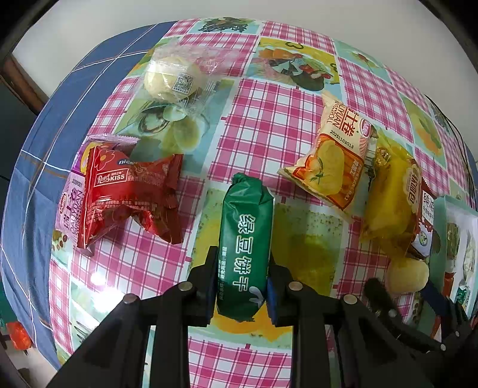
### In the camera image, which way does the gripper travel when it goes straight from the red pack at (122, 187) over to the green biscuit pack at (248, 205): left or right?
Right.

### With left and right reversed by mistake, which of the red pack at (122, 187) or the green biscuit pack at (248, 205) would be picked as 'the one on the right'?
The red pack.

